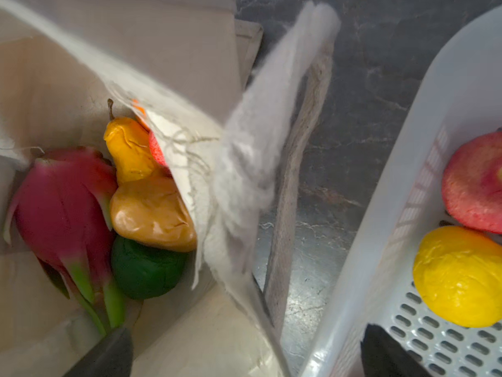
Laterally, the dragon fruit lies away from the gripper tips by 6 inches to the left.
Ignoring sideways offset, the dragon fruit is ahead of the fingertips along the tool axis by 5 inches.
